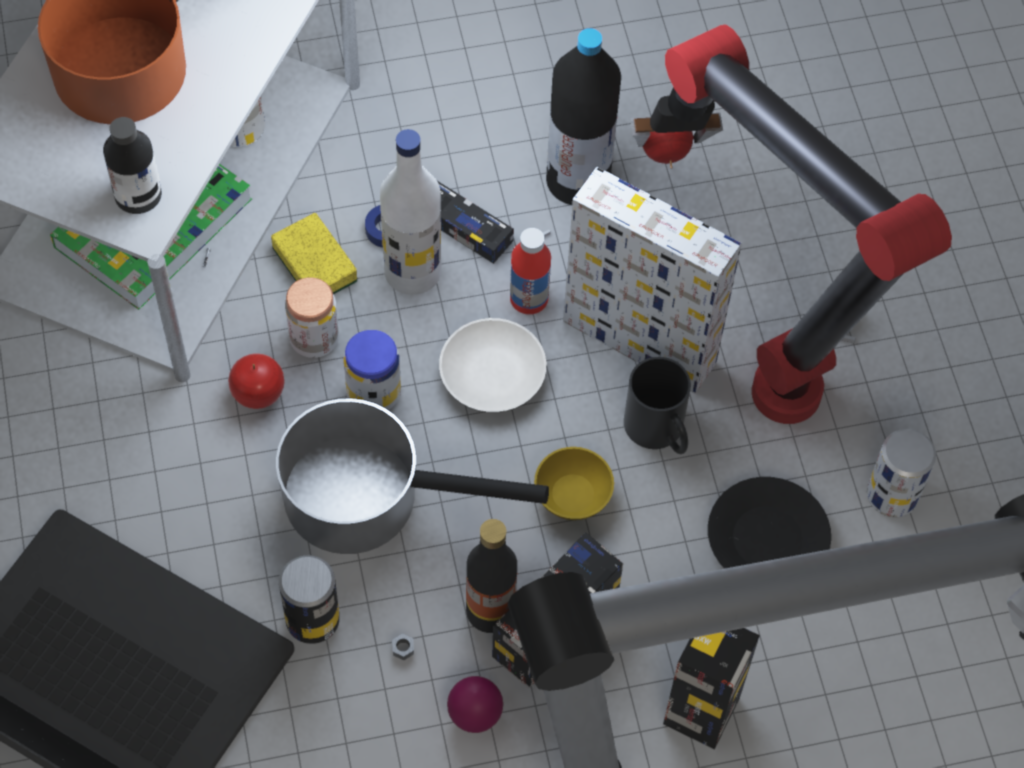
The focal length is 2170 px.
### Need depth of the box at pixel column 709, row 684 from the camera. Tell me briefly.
It's about 2.43 meters away.

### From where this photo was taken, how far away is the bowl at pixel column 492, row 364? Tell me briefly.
Looks like 2.82 meters.

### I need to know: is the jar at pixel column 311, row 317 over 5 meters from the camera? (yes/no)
no

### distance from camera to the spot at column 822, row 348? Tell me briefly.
Roughly 2.61 meters from the viewpoint.

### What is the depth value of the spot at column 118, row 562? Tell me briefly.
Its depth is about 2.67 meters.

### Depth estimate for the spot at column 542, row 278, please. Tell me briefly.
Its depth is about 2.79 meters.

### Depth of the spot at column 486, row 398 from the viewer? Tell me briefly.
Around 2.80 meters.

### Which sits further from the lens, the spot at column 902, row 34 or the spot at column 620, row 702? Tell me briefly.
My answer is the spot at column 902, row 34.

